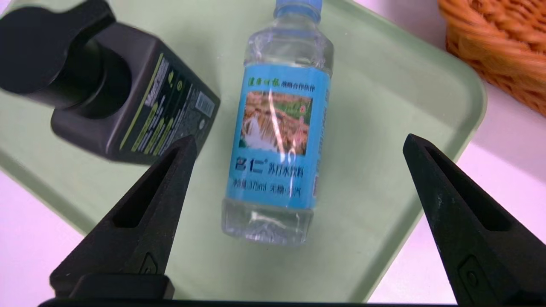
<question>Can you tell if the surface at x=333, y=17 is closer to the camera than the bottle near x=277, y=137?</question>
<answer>no</answer>
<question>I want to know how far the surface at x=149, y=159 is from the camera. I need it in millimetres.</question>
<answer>157</answer>
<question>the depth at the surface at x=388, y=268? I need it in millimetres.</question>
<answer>205</answer>
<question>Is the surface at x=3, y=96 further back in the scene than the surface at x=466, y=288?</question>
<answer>yes</answer>
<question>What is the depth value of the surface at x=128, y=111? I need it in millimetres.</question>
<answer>125</answer>
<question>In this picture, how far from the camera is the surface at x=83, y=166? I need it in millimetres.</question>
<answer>234</answer>
